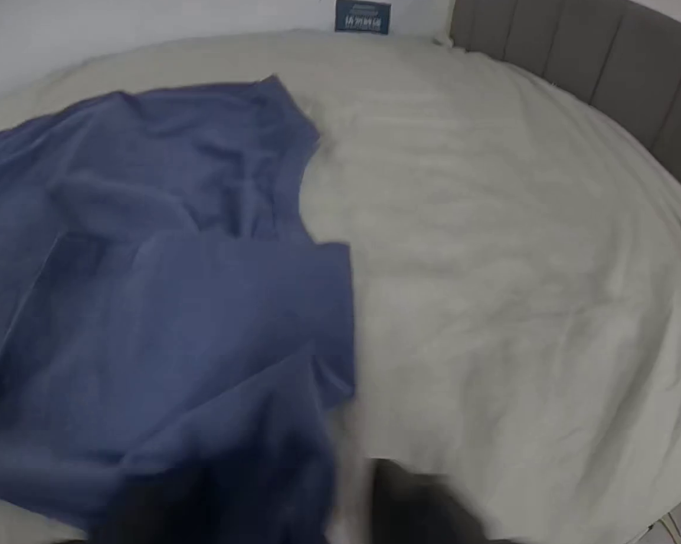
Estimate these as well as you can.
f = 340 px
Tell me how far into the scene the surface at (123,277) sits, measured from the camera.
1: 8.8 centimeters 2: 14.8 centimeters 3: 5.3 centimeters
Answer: 2
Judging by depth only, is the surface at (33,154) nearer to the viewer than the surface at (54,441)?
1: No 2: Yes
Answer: 1
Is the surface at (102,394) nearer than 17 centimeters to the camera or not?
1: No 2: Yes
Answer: 2
